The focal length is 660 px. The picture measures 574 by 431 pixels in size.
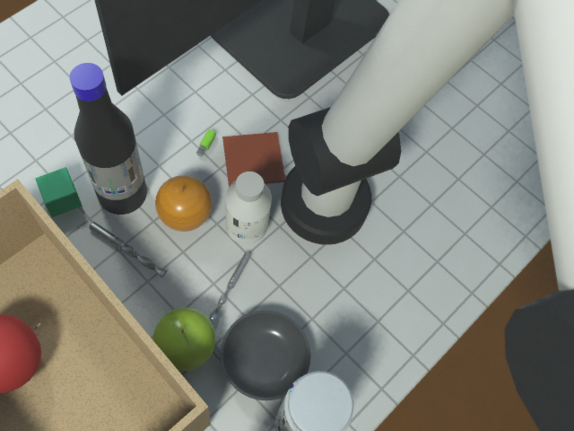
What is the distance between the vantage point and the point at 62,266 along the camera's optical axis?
745 mm

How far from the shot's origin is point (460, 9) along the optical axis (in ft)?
1.221

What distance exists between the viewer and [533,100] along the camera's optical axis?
302mm

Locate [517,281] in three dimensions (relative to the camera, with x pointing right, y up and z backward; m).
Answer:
(0.500, -0.144, -1.448)

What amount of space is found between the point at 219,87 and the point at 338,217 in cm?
25.1

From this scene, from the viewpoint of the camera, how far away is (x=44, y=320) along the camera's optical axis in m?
0.717

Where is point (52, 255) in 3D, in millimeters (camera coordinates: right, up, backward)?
(-271, -46, -749)

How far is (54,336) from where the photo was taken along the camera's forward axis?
2.332 ft

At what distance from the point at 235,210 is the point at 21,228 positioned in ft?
0.782

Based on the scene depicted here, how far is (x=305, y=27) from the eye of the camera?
870mm

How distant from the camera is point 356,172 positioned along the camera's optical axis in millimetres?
655

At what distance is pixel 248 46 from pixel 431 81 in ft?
1.580

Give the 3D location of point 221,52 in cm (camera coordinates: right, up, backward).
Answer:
(-9.0, 22.2, -89.5)

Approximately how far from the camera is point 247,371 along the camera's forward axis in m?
0.713

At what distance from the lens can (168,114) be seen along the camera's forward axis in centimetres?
84.6

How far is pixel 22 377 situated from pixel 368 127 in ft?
1.357
